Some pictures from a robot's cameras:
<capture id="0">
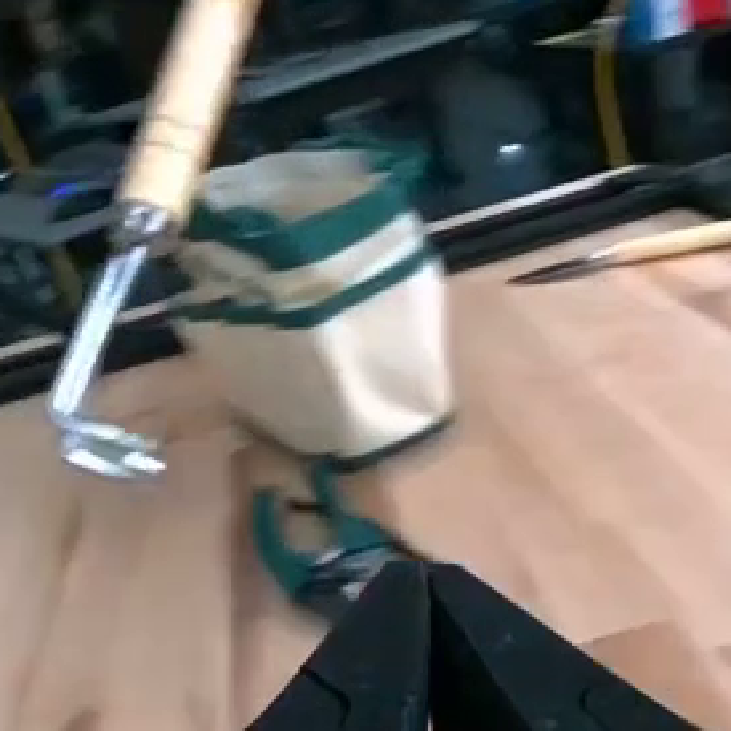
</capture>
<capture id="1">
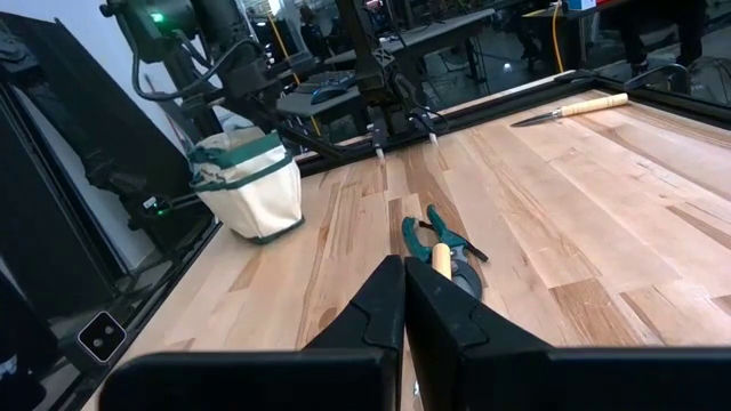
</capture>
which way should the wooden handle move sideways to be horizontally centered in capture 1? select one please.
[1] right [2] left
2
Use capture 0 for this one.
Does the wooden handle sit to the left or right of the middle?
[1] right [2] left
2
